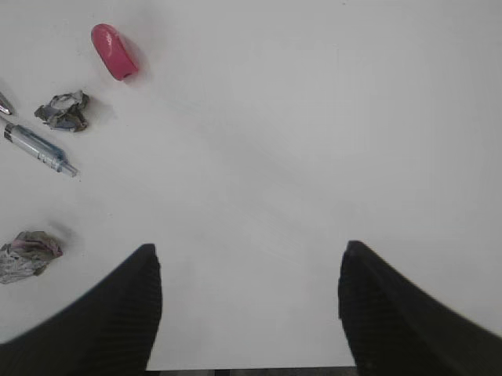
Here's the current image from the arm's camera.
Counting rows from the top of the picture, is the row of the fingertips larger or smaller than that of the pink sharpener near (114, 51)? larger
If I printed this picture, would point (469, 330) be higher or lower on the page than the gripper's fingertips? lower
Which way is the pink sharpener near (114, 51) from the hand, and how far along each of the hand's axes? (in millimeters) left by 95; up by 37; forward by 199
